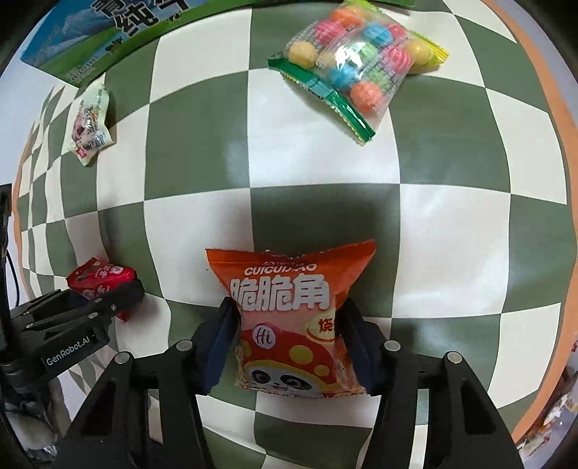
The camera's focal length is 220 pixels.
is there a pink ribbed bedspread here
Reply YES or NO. NO
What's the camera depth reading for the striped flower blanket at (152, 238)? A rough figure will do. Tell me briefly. There isn't a striped flower blanket in this view.
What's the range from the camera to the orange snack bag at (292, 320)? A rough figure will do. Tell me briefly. The distance from the camera to the orange snack bag at (292, 320) is 89 millimeters.
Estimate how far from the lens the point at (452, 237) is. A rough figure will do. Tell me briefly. The camera is separated from the point at (452, 237) by 91 millimeters.
